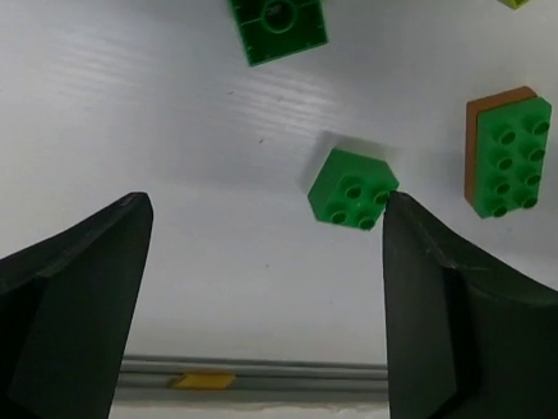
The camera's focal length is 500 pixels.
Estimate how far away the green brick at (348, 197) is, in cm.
24.7
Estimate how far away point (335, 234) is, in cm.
27.8
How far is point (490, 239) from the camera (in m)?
0.30
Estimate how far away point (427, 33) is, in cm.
21.9
